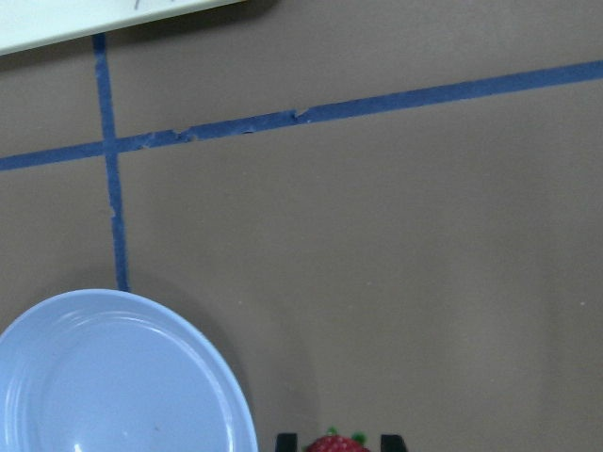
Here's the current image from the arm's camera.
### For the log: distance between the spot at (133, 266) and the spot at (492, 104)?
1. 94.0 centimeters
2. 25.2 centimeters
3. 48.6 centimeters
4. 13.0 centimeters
2

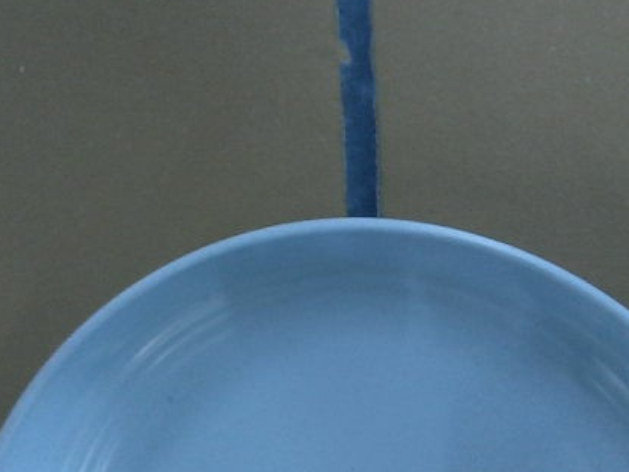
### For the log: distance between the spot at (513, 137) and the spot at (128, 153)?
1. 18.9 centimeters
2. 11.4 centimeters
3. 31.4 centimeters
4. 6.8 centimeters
2

